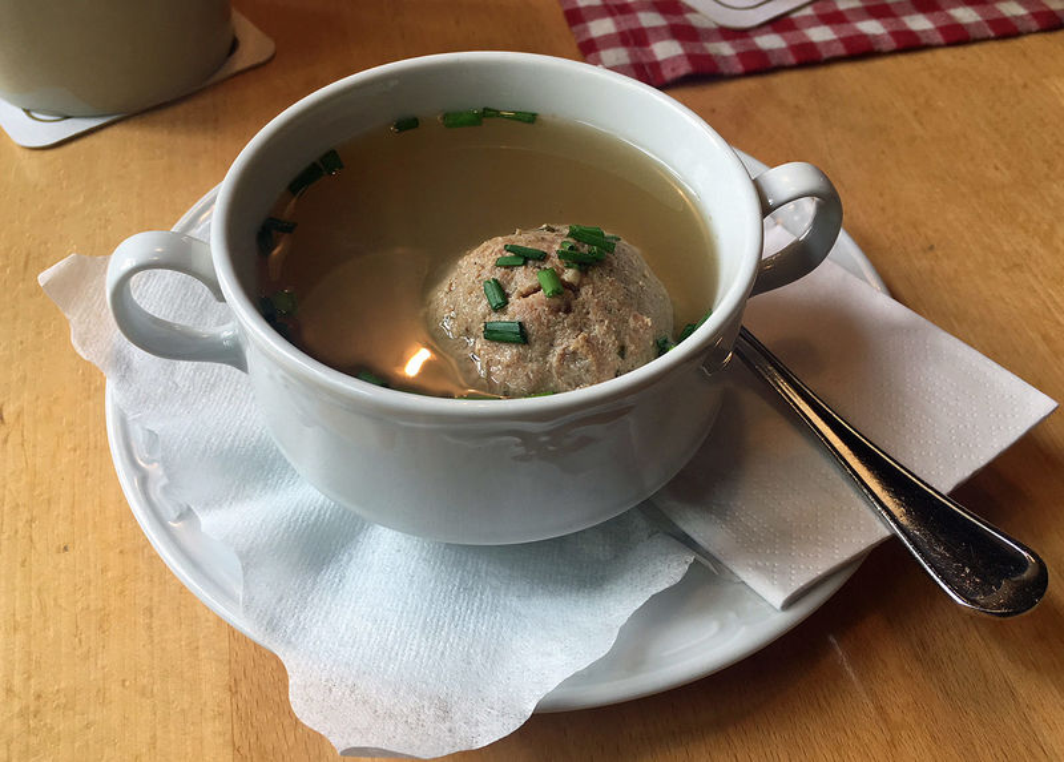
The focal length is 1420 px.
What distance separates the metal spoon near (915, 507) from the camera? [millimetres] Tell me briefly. The depth of the metal spoon near (915, 507) is 311 millimetres.
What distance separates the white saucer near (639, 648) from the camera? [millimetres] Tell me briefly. The depth of the white saucer near (639, 648) is 299 millimetres.
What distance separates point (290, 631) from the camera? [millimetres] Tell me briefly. The depth of point (290, 631) is 299 millimetres.
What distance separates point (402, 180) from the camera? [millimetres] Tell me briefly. The depth of point (402, 180) is 355 millimetres.
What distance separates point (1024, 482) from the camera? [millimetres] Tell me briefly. The depth of point (1024, 482) is 346 millimetres.
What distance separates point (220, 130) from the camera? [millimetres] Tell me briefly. The depth of point (220, 130) is 456 millimetres.
